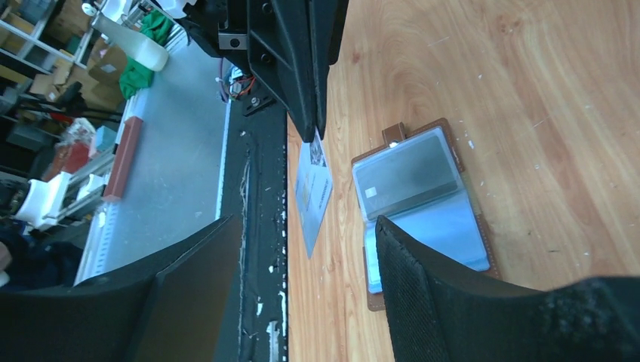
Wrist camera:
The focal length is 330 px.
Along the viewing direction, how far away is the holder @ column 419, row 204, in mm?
280 millimeters
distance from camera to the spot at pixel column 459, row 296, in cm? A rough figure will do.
6 centimeters
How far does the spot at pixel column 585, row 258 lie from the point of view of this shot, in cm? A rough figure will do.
21 centimeters
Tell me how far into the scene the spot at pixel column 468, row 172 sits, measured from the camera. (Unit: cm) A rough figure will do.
28 centimeters
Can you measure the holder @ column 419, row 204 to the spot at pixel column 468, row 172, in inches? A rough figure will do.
2 inches
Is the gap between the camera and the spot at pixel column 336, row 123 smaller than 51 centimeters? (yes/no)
Yes
